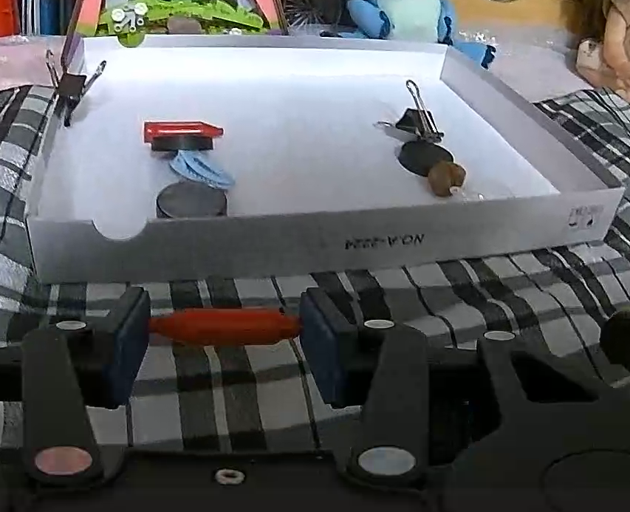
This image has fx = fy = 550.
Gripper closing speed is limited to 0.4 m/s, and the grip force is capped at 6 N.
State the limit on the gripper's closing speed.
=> The gripper's closing speed is limited to 0.4 m/s.
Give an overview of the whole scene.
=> A shallow white box sits on patterned fabric with several small items inside, including dark discs, a red piece and a light blue piece. A gripper in the foreground holds a red object between its jaws. Toys and other colourful items can be seen behind the box.
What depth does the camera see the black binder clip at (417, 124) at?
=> Roughly 33.4 centimeters.
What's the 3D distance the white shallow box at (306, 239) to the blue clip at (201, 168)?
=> Roughly 7.8 centimeters.
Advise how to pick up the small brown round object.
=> Close the jaws gently around its sides so that it doesn't roll away.
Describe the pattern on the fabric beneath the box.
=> The fabric has a plaid pattern in black, grey and white.
